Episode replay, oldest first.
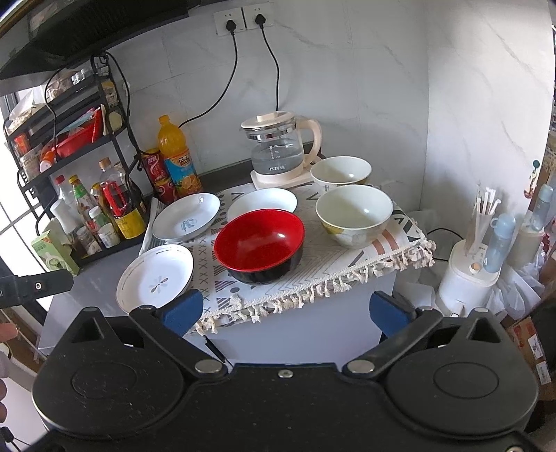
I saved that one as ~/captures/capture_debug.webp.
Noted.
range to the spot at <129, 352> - 5.4 cm
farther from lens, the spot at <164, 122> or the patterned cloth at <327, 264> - the spot at <164, 122>
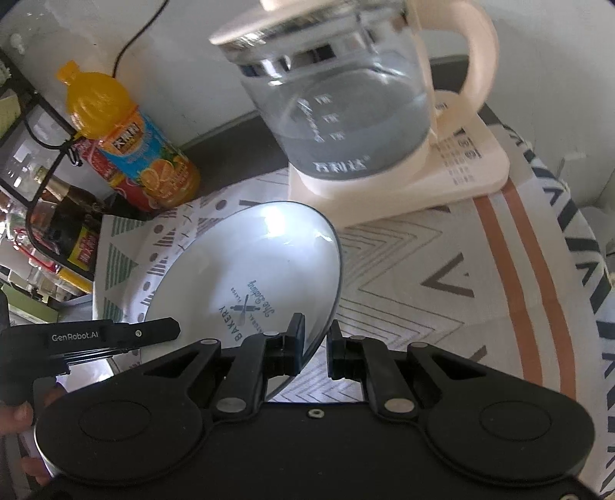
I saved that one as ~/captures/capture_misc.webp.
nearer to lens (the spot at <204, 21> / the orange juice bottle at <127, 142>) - the spot at <204, 21>
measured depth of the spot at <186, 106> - 35.8 cm
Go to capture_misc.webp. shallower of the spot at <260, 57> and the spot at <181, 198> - the spot at <260, 57>
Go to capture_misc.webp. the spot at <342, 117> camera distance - 18.2 cm
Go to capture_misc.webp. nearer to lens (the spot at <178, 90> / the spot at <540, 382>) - the spot at <540, 382>
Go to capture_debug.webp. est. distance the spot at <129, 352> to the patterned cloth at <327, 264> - 46.8 cm
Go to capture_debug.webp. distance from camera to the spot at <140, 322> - 7.2 cm
